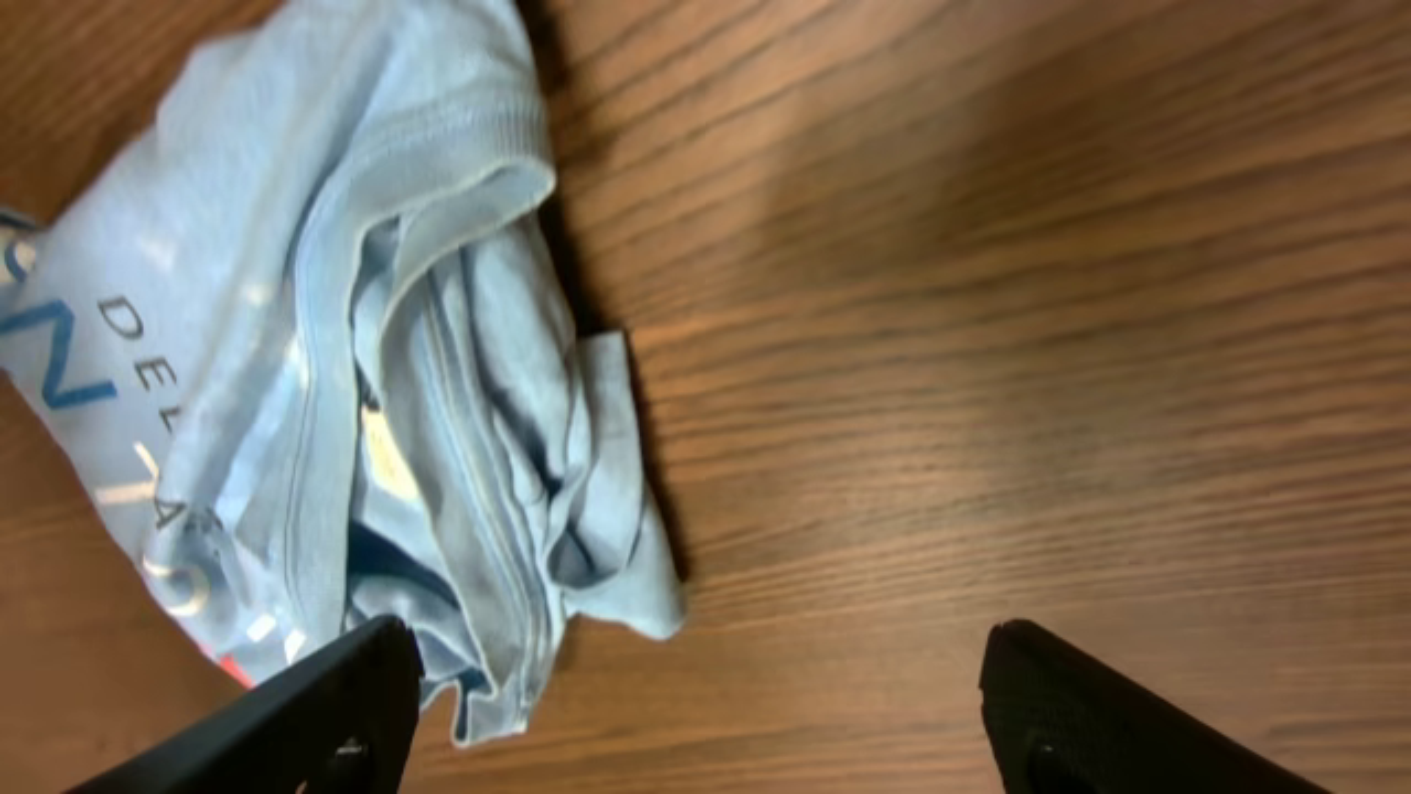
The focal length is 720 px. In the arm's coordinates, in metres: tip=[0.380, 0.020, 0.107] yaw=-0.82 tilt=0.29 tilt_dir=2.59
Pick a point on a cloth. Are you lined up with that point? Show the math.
Cloth: at (336, 415)
Where the gripper would land: (820, 326)
Offset right in the picture ≈ -0.128 m
Offset up in the picture ≈ -0.026 m
Picture right, in the arm's axes = (cos(yaw), sin(yaw)) = (cos(-0.82), sin(-0.82)) = (0.682, -0.731)
Picture up, in the arm's axes = (-sin(yaw), cos(yaw)) = (0.731, 0.682)
Move = offset right * picture right + offset up * picture up = -0.128 * (0.682, -0.731) + (-0.026) * (0.731, 0.682) = (-0.106, 0.076) m
Goal = tip + move = (0.380, 0.020) + (-0.106, 0.076) = (0.274, 0.096) m
Length of the move = sqrt((-0.106)^2 + 0.076^2) = 0.130 m
Lined up (within 0.02 m)? 0.130 >= 0.02, so no
